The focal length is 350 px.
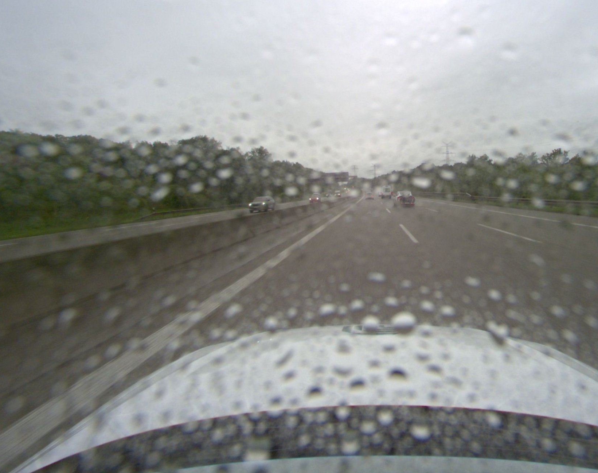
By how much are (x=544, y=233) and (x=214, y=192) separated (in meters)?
60.5

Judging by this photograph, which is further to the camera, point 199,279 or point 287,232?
point 287,232

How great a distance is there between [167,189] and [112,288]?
1899 inches

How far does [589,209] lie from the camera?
58.7 feet

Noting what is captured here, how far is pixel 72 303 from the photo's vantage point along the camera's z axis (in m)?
6.00

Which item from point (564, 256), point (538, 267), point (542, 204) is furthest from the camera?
point (542, 204)

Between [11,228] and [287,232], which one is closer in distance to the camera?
[287,232]

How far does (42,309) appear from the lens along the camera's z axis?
5.55m

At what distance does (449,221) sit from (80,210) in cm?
3417

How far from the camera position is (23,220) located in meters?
31.5

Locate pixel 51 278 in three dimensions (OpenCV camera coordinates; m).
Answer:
(-3.35, 0.53, 5.84)

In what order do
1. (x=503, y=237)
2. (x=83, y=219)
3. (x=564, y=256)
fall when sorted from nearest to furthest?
(x=564, y=256) → (x=503, y=237) → (x=83, y=219)

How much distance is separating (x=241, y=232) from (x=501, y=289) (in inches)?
356

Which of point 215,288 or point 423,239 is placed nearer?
point 215,288

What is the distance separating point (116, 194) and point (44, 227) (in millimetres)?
11562

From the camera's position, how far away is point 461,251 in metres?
8.21

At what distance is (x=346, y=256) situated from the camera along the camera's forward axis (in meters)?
8.38

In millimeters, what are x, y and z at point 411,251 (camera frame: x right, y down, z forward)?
(2878, 387, 8599)

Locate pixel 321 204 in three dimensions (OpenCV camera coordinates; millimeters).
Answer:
(2195, -2811, 31164)

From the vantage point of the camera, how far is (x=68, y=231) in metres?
28.9

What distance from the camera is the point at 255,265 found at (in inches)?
313

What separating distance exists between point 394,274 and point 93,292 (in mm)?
4857

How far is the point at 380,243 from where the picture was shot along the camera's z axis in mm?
10378
